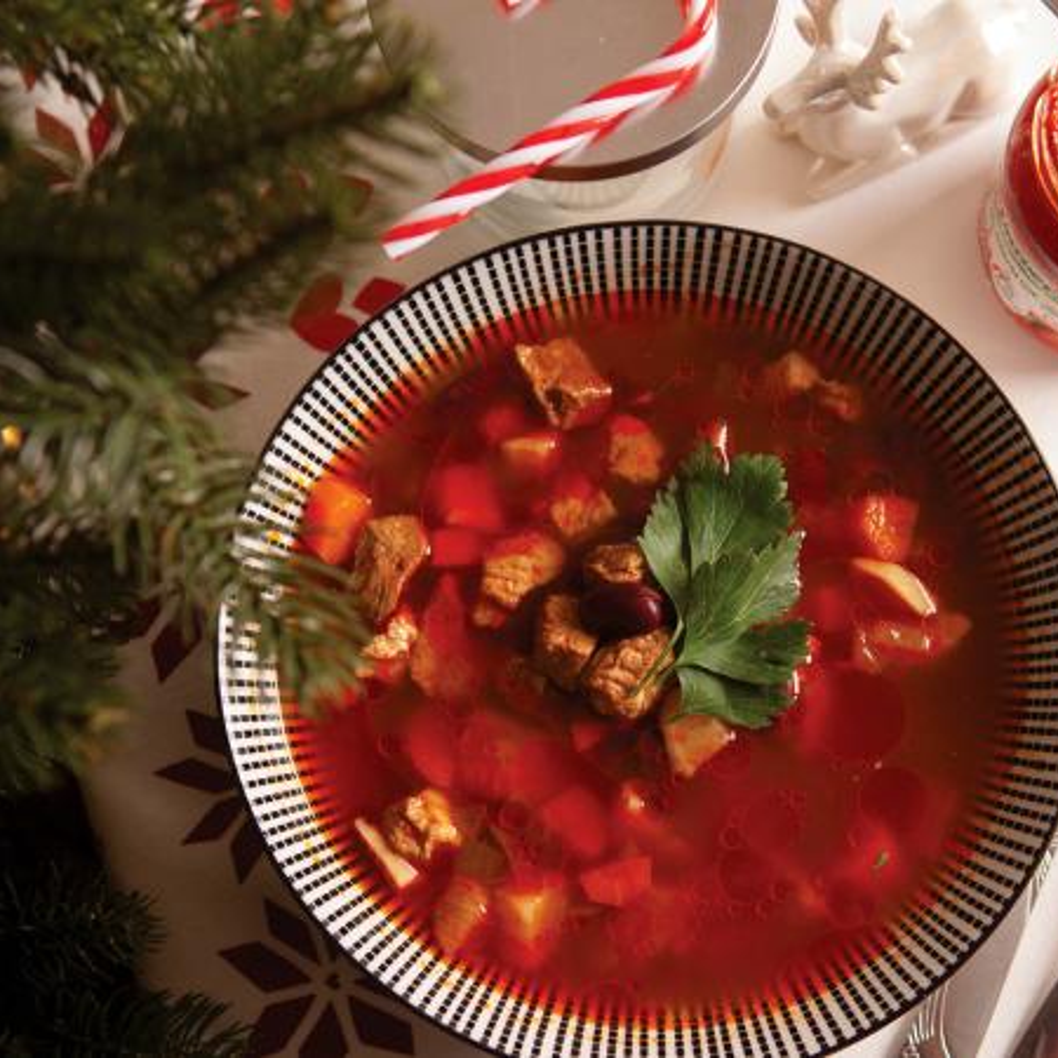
The parsley leaf garnish near (x=730, y=584): less than 10 in from camera? (yes/no) No
How far is the surface at (x=840, y=880) from me, looking through this camera? Report lengths in inches. 19.4 in
Can you estimate how far the parsley leaf garnish near (x=730, y=584) is from the surface at (x=320, y=800)? Report lengths in inches. 4.3 in
Range to the surface at (x=934, y=250)? Report lengths in inches. 20.1 in
